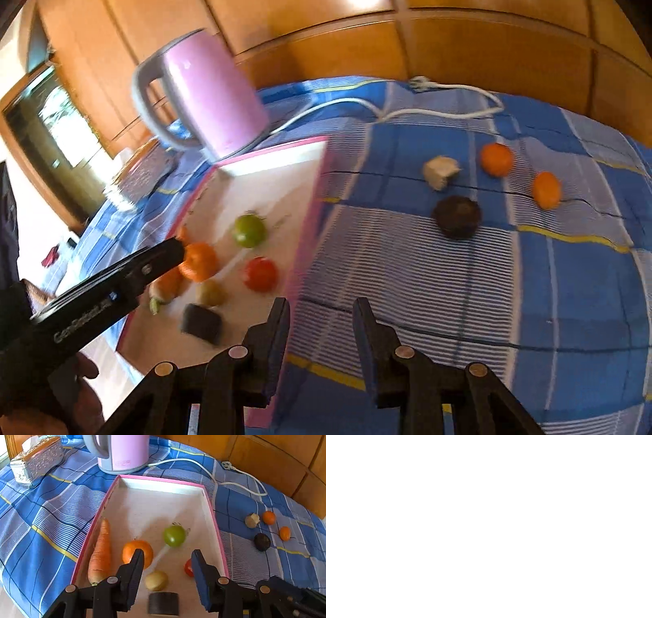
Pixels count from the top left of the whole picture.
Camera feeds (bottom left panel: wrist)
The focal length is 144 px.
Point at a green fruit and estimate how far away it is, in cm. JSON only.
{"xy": [174, 535], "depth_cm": 20.1}
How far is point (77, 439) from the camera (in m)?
0.484
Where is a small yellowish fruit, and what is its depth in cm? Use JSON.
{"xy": [156, 581], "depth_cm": 15.7}
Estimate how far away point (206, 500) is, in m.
0.268
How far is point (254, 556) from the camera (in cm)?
23.4
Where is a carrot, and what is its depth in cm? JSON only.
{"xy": [101, 553], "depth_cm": 16.5}
